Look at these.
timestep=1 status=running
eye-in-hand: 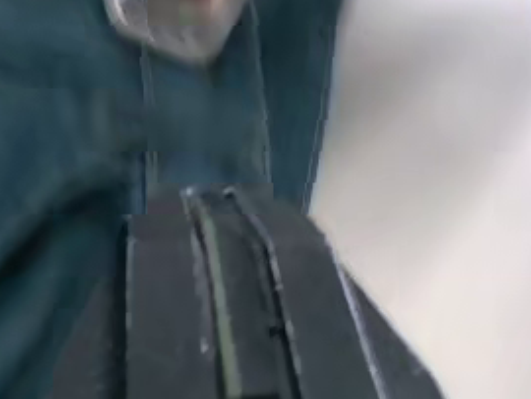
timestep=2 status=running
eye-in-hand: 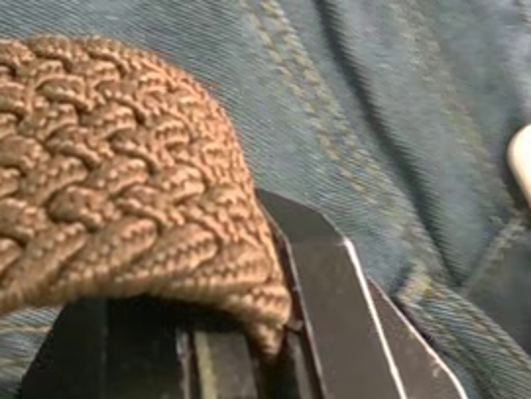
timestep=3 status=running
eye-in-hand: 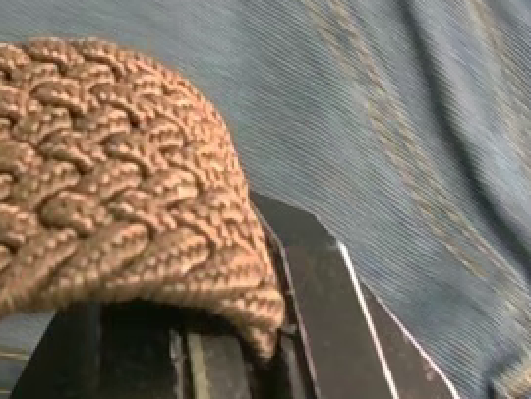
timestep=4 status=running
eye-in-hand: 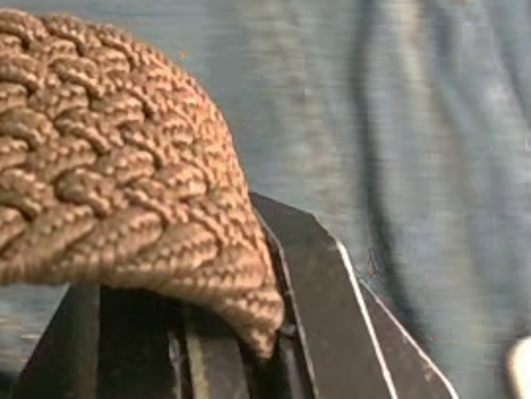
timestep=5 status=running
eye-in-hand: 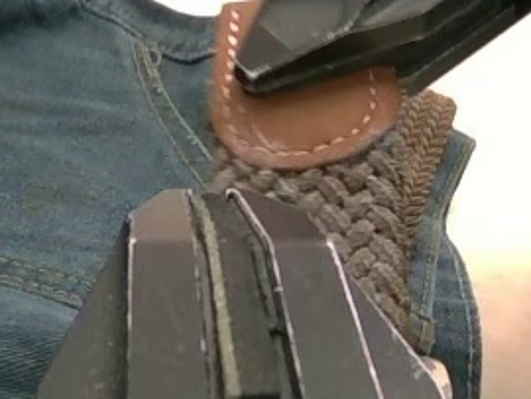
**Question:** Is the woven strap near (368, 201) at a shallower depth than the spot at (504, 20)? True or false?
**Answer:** true

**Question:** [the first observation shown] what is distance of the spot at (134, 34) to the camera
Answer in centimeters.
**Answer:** 25.9

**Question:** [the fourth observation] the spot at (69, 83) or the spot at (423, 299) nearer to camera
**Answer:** spot at (69, 83)

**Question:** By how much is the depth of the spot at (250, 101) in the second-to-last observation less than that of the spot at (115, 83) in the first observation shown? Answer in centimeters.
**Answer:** 4.8

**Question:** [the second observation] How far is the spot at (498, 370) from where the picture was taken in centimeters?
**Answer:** 19.7

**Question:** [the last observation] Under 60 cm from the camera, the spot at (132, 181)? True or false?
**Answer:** true

